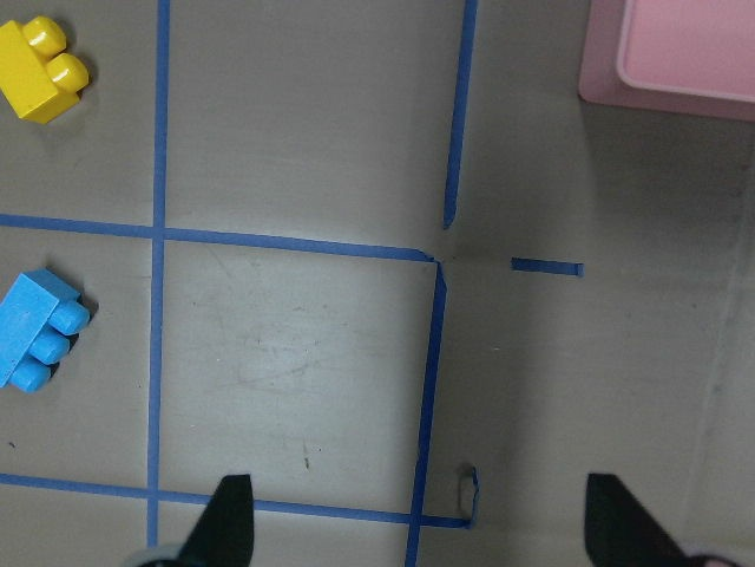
Getting the TCP in line with the yellow block at pixel (40, 83) takes 27cm left and 18cm up.
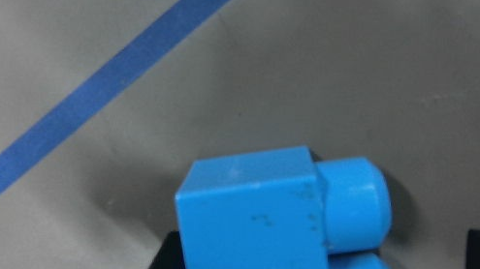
Getting the TCP in line with the blue block at pixel (266, 216) takes 2cm left and 3cm up.
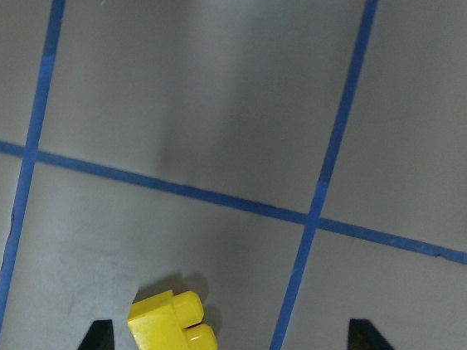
Getting the TCP in line with the yellow block at pixel (172, 341) takes 4cm left and 8cm down.
